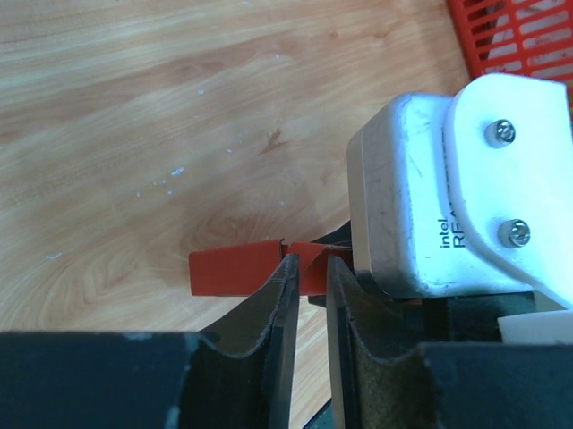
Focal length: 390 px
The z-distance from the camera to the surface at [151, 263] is 9.1 inches.
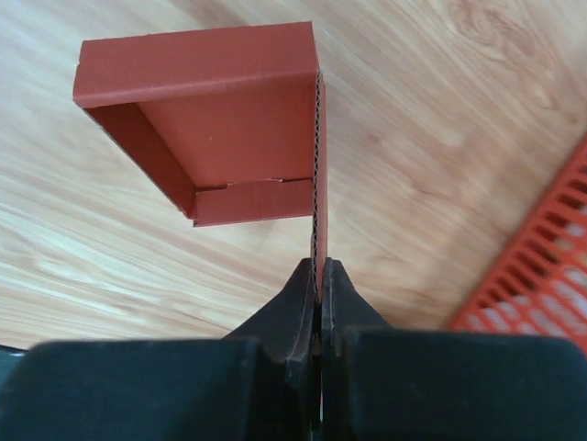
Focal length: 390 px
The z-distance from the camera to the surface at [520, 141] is 12.3 inches.
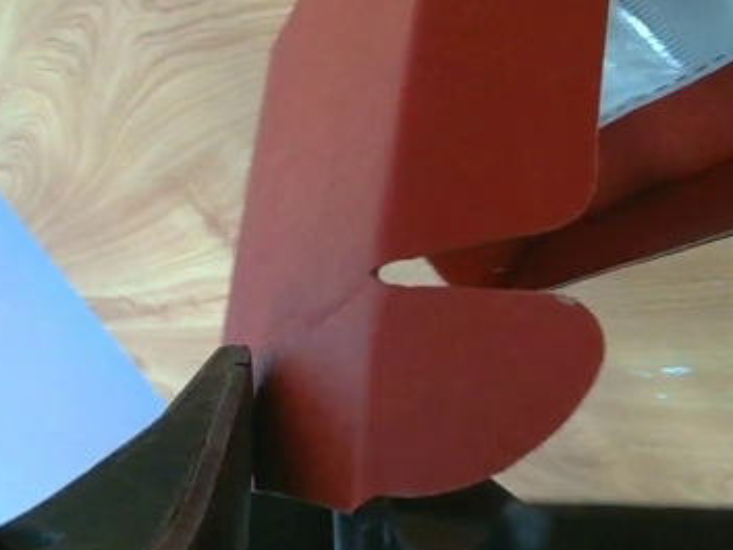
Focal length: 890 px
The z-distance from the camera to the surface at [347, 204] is 4.3 inches.
